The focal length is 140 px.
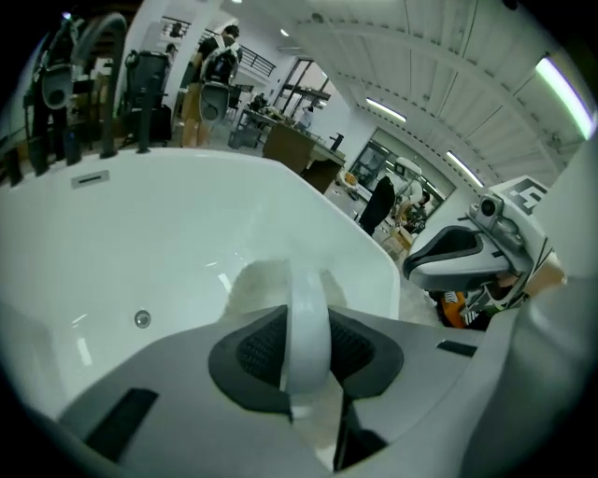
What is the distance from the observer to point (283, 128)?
3.135ft

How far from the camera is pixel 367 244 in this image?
1.601 ft

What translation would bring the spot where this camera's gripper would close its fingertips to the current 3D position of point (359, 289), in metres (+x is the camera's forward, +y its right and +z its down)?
(0.377, 0.217, 0.140)

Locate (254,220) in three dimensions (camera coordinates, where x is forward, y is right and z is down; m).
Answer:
(0.653, -0.211, -0.083)

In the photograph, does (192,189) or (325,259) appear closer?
(192,189)

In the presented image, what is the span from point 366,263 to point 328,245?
0.16m

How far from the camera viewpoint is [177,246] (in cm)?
42.0

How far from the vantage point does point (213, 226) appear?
511 millimetres

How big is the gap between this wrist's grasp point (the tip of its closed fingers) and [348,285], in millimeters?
456

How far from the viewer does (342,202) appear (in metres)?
3.29

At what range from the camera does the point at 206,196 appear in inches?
16.65

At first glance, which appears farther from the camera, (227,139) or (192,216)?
(227,139)

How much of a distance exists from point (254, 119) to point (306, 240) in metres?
3.01

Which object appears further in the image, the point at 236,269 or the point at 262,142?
the point at 262,142

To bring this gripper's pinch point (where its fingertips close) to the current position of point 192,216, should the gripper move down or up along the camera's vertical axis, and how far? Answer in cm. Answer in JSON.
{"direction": "up", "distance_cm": 13.0}

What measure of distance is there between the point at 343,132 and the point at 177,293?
6484 millimetres

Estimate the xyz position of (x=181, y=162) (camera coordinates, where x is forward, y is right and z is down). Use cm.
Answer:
(30.3, -33.1, -21.3)

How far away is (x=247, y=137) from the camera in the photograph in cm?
241.4

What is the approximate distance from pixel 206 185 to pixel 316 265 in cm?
49.7

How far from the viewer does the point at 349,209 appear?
125.12 inches

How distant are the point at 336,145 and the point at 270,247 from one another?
3.699 feet

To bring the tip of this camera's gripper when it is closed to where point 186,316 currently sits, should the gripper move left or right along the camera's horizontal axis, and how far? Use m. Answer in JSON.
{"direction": "left", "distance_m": 0.413}

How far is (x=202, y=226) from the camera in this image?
0.47 m

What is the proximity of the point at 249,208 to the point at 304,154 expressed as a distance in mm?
653

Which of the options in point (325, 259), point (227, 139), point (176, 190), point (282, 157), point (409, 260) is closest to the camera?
point (409, 260)

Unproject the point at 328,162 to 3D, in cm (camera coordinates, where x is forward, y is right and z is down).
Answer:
(151.1, 34.2, -87.6)

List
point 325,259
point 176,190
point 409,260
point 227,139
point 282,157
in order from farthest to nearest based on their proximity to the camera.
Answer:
point 227,139
point 282,157
point 325,259
point 176,190
point 409,260
